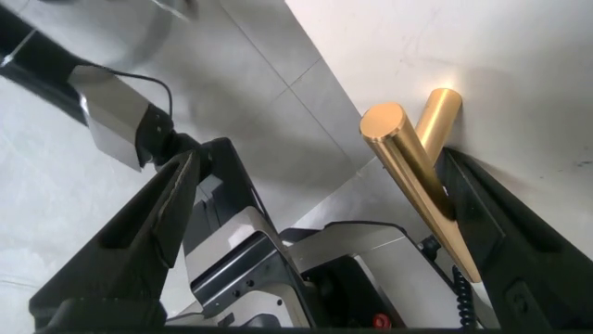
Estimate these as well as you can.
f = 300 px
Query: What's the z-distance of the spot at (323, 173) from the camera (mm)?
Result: Depth: 880 mm.
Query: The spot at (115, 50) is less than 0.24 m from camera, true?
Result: no
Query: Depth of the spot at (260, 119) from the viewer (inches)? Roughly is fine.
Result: Roughly 28 in.
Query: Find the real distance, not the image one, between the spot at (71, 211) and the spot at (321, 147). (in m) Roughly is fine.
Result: That's roughly 0.61 m.
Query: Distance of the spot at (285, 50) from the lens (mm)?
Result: Roughly 607 mm.
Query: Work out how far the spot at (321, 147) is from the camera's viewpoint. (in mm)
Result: Roughly 813 mm from the viewpoint.
